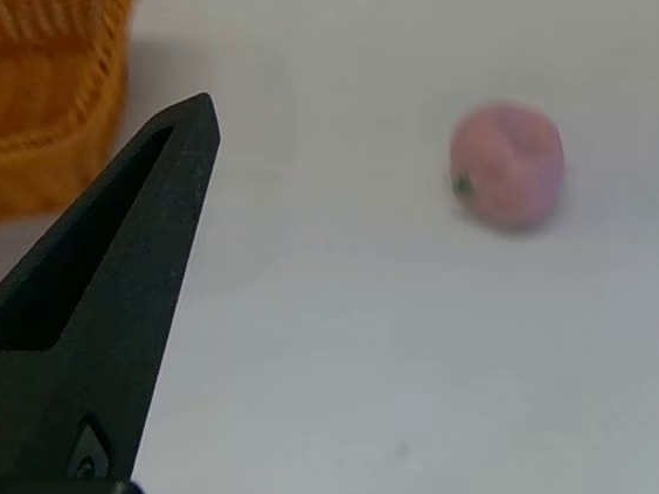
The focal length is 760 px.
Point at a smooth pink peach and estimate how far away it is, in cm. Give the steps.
Position in the image: (507, 143)
Endpoints: (451, 165), (563, 165)
Size in the image = 563 - 451 = 112 px
Real size ~ 6.8 cm
Depth = focal length * real size / size in the image = 760 * 6.8 / 112 = 46.1 cm
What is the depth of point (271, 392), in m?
0.366
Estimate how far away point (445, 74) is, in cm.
51.8
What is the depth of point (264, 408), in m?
0.361
